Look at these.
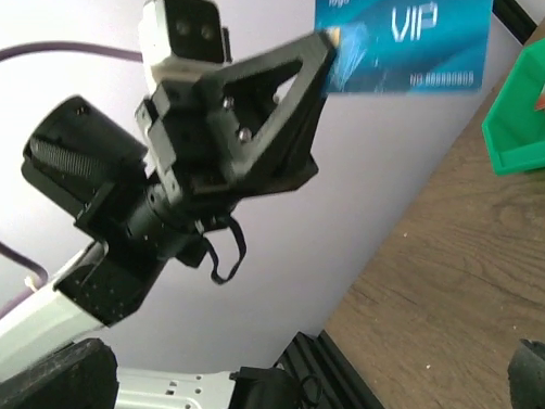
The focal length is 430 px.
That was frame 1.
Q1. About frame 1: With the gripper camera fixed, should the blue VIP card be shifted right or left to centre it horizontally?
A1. left

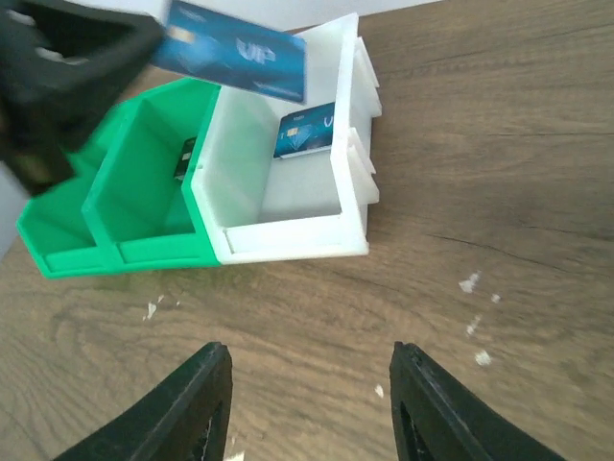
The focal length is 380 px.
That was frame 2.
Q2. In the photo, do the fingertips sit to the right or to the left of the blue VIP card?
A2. right

